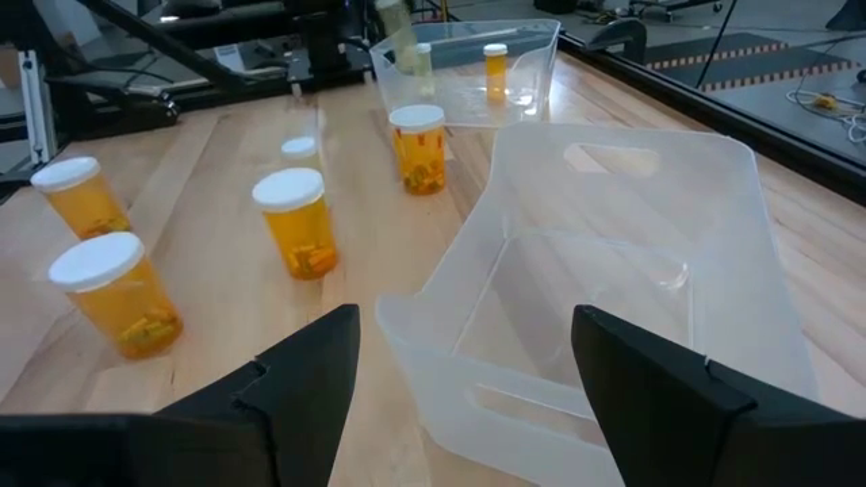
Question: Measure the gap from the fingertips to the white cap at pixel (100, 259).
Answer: about 224 millimeters

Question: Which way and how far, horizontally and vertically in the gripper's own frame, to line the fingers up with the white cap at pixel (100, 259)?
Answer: left by 187 millimeters, down by 33 millimeters

